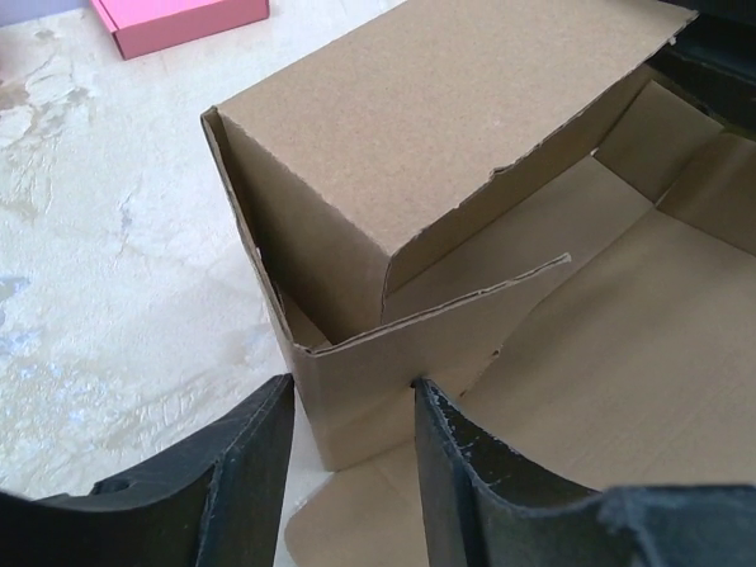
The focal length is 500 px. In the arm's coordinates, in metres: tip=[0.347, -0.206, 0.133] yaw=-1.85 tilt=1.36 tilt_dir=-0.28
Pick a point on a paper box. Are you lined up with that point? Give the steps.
Paper box: at (146, 26)
Spot straight below the gripper: (352, 415)
Gap right in the picture ≈ -0.167 m
Gap up in the picture ≈ 0.322 m
Picture right, in the arm's axes = (cos(yaw), sin(yaw)) = (cos(-1.85), sin(-1.85)) = (-0.276, -0.961)
Picture up, in the arm's axes = (-sin(yaw), cos(yaw)) = (0.961, -0.276)
Move = gap right × picture right + gap up × picture up = -0.167 × (-0.276, -0.961) + 0.322 × (0.961, -0.276) = (0.356, 0.072) m
Goal = tip + move = (0.347, -0.206) + (0.356, 0.072) = (0.703, -0.134) m
Distance to move = √(0.356² + 0.072²) = 0.363 m
Lined up (within 0.02 m)? 0.363 ≥ 0.02, so no
